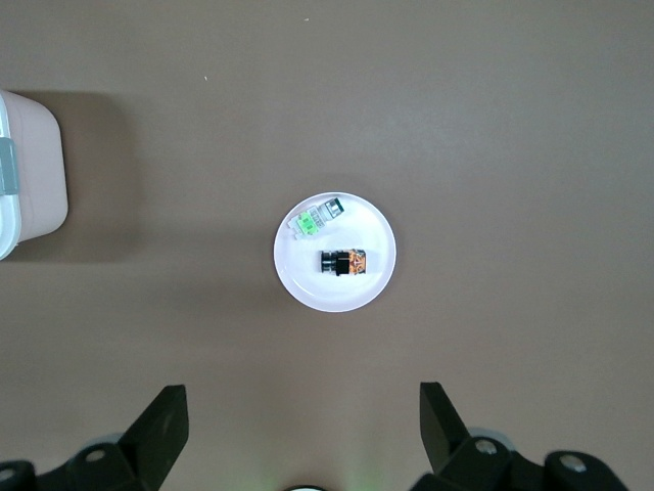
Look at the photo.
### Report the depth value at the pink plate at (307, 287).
It's roughly 24.6 inches from the lens.

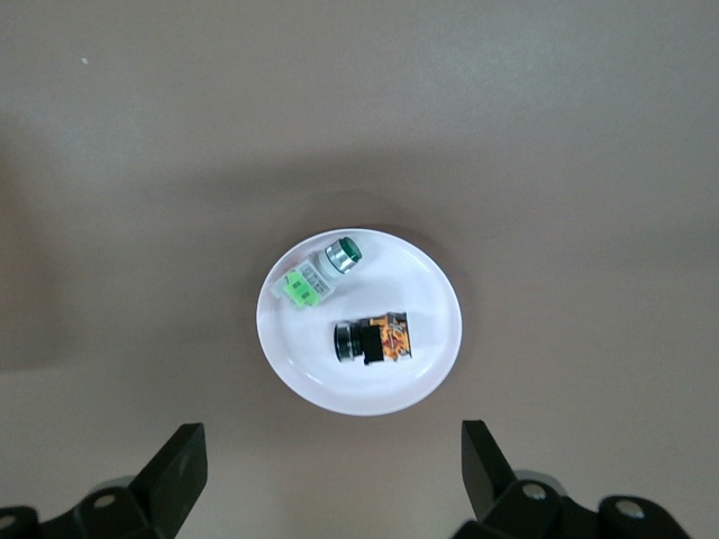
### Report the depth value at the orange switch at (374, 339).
It's roughly 14.9 inches from the lens.

